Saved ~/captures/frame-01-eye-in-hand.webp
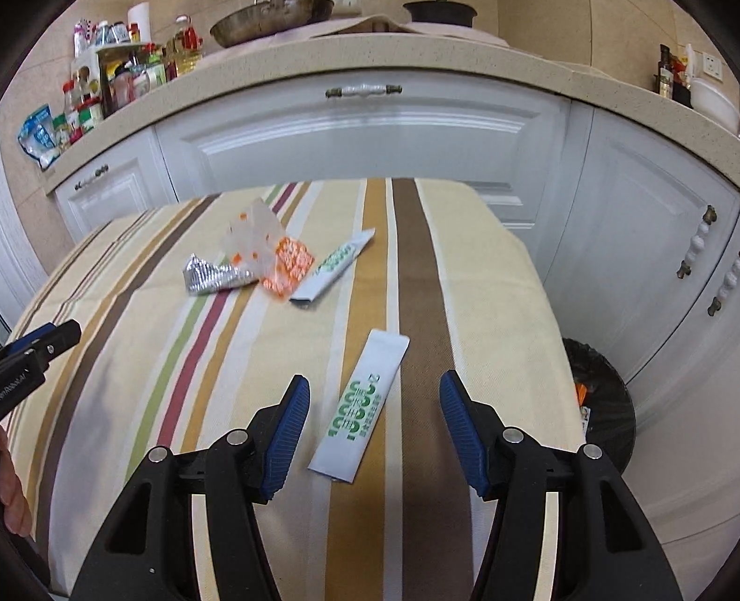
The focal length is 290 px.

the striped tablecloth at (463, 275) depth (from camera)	8.0 inches.
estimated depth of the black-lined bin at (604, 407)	13.6 inches.
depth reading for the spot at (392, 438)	4.8 inches.
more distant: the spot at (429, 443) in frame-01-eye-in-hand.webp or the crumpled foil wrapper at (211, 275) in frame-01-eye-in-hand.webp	The crumpled foil wrapper at (211, 275) in frame-01-eye-in-hand.webp.
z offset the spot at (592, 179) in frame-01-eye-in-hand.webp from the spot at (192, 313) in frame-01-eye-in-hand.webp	7.8 inches.
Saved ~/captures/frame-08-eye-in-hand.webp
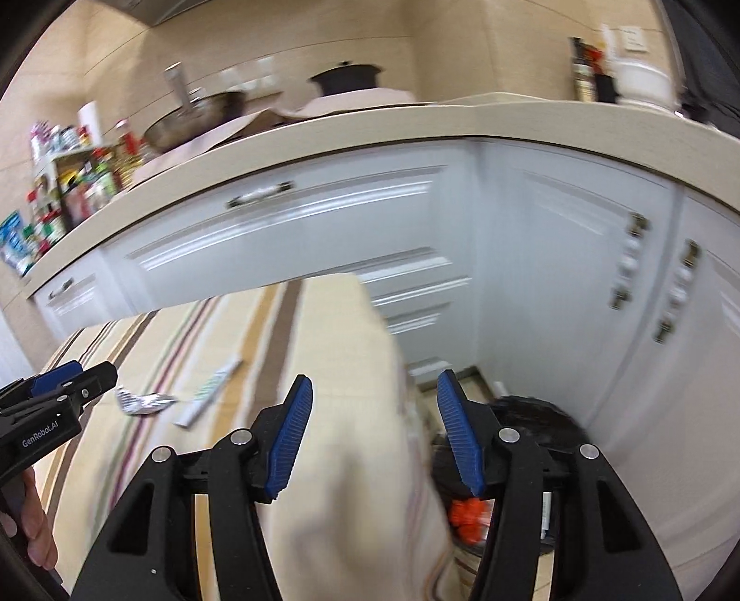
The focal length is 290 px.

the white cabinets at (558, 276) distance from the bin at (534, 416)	9.2 inches.
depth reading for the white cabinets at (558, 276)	14.8 inches.
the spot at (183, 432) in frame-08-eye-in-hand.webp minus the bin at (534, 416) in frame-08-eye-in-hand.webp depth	-8.1 inches.
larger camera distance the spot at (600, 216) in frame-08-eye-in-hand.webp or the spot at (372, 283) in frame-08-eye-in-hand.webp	The spot at (372, 283) in frame-08-eye-in-hand.webp.
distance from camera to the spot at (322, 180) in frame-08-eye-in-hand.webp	17.9 inches.
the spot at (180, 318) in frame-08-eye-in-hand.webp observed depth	14.5 inches.
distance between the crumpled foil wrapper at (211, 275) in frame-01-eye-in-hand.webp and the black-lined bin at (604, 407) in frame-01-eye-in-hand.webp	22.8 inches.
